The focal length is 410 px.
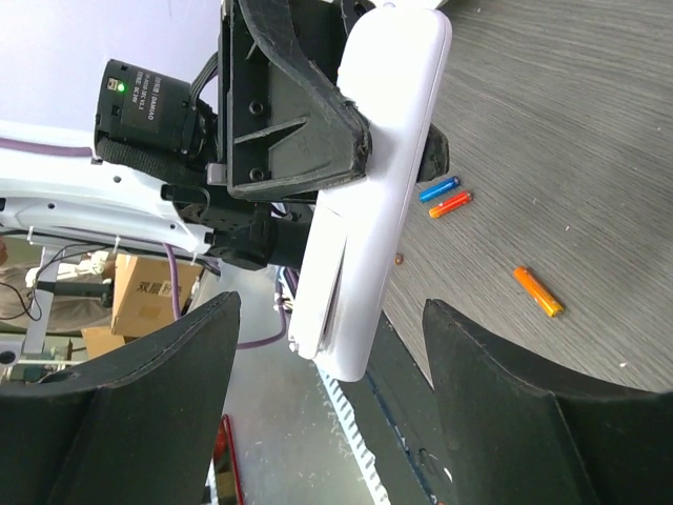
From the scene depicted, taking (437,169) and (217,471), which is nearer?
(437,169)

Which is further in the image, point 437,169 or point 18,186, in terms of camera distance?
point 18,186

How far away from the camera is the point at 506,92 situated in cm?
34.7

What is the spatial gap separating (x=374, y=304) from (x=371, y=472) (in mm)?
312

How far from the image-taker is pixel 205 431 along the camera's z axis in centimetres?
11.0

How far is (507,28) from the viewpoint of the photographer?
356 millimetres

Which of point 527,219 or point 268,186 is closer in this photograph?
point 268,186

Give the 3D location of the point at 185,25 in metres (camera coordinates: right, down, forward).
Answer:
(-0.230, -0.342, 0.616)

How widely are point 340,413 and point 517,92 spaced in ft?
1.19

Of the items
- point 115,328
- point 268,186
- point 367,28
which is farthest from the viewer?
point 115,328

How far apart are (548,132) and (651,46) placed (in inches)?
2.96

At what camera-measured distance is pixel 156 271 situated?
2.951 feet

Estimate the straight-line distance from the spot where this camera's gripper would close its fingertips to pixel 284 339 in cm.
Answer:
45.1

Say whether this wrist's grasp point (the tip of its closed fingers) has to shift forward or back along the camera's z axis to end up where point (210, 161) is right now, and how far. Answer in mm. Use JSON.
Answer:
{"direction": "forward", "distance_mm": 122}

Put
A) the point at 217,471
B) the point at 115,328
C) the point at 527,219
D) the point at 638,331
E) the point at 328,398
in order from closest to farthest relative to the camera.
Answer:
1. the point at 638,331
2. the point at 527,219
3. the point at 328,398
4. the point at 217,471
5. the point at 115,328

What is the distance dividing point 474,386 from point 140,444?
0.07 m

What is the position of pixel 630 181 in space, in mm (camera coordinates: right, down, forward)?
(185, -45, 258)

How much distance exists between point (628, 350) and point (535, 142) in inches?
6.40

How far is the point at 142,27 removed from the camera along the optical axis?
59.9 cm

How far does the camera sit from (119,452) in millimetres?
67

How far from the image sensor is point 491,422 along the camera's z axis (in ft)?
0.27

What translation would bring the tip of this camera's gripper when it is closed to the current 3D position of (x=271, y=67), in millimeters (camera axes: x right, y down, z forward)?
(-26, -98, 28)

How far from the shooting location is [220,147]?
194mm

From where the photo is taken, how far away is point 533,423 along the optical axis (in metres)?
0.07

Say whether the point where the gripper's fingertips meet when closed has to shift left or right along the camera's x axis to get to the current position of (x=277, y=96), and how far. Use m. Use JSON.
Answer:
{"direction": "left", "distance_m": 0.023}

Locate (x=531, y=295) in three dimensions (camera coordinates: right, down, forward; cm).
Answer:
(14.1, 3.1, 29.9)

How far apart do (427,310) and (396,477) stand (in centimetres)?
29.6
